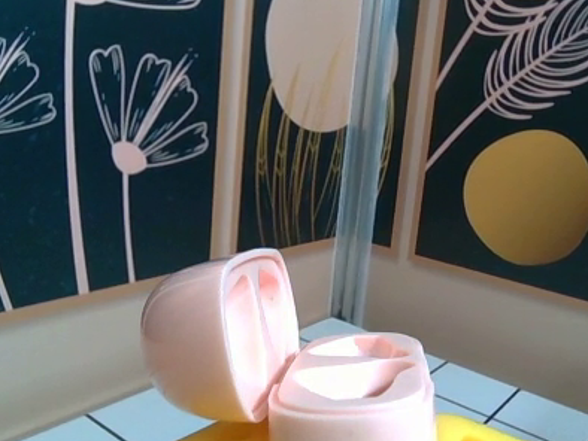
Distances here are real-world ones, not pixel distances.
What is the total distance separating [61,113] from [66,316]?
19.6 centimetres

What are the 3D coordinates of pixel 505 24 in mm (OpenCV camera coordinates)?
(274, -255, 743)

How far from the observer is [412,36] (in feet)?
2.73

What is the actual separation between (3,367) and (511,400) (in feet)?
1.77

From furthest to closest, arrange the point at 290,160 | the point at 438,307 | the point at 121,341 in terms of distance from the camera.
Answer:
1. the point at 438,307
2. the point at 290,160
3. the point at 121,341

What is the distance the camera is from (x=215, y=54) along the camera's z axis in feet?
2.19

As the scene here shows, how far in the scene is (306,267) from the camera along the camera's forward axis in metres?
0.87

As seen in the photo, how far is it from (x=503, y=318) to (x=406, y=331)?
0.16 metres

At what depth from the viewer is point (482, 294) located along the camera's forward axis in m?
0.81

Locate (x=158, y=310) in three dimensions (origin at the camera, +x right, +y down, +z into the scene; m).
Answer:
(-0.017, 0.011, 0.077)

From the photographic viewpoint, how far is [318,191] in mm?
860

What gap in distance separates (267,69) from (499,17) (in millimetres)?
308

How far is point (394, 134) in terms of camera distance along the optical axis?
87.2 cm

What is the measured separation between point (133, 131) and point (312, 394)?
0.58m

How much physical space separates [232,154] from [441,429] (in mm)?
653

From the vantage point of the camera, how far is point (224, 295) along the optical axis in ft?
0.24

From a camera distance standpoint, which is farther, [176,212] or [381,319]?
[381,319]

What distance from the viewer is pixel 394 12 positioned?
843 mm

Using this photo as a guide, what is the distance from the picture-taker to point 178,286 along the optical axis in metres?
0.08

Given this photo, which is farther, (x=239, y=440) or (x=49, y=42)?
(x=49, y=42)

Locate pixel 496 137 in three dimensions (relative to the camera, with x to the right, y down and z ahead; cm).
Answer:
(27.1, -11.1, 76.9)

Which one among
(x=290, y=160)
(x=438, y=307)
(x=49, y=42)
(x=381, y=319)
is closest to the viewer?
(x=49, y=42)
